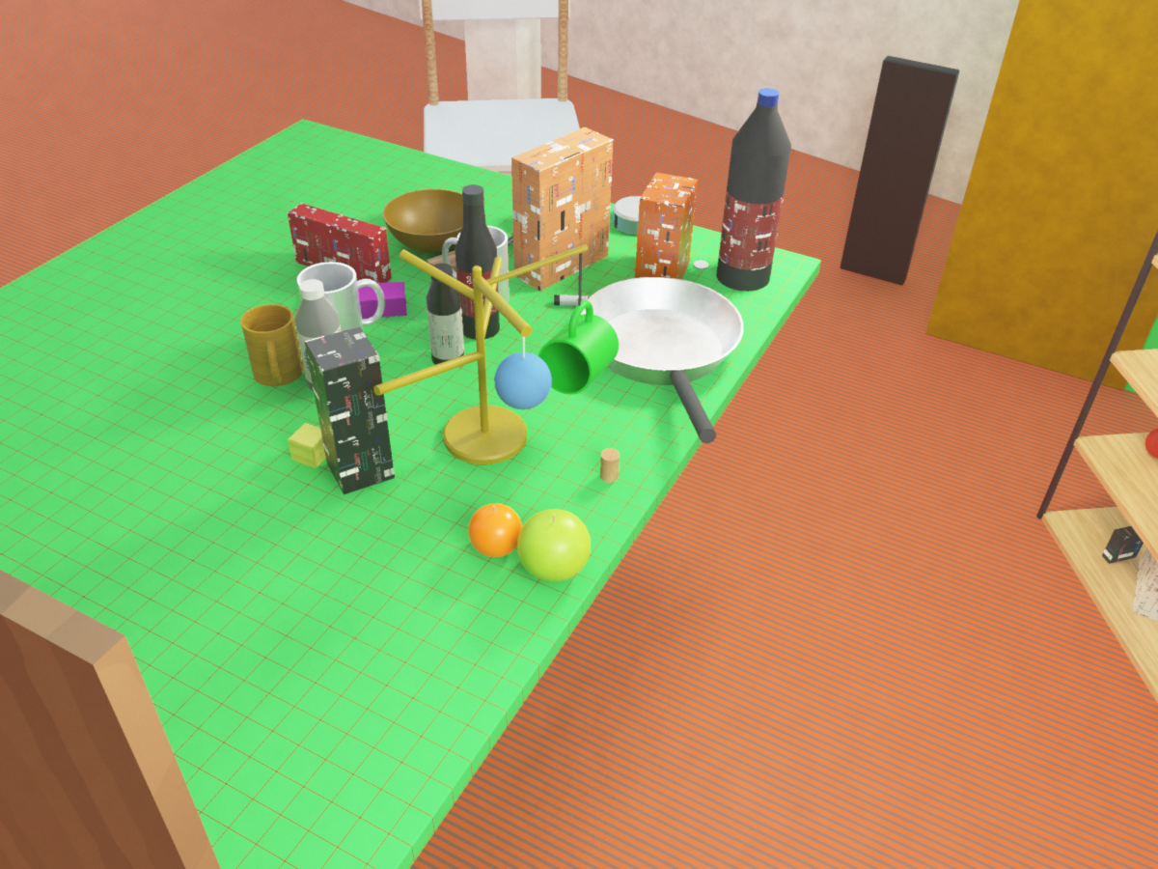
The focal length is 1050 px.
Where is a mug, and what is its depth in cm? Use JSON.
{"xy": [274, 347], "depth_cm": 142.1}
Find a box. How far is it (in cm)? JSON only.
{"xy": [340, 242], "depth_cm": 165.1}
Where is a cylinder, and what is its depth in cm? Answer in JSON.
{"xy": [609, 465], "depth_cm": 132.3}
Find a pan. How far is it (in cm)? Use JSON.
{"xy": [670, 335], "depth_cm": 158.4}
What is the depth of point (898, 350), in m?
2.984
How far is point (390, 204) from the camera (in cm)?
177.0
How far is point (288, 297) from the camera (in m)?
1.650
